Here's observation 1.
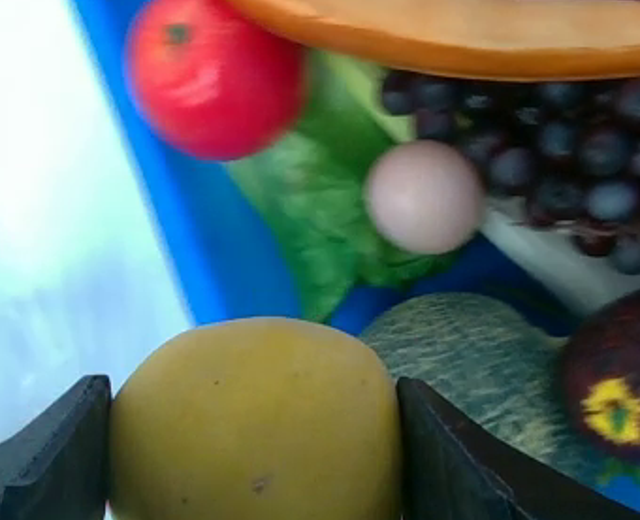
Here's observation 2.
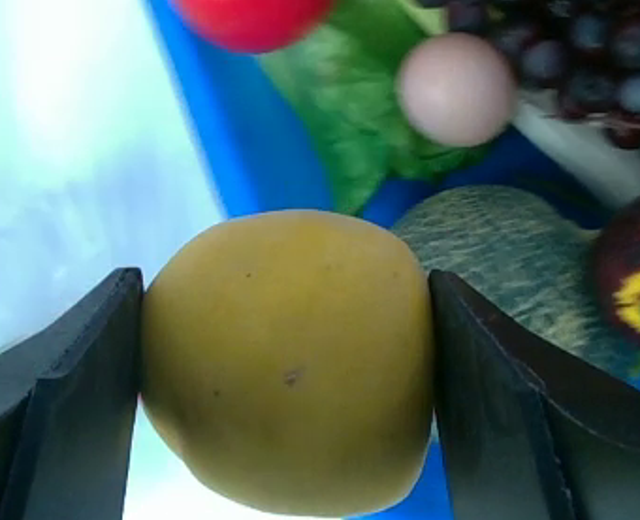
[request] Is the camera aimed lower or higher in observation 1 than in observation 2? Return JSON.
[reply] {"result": "higher"}
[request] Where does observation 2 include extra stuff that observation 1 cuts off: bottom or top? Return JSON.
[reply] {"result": "bottom"}
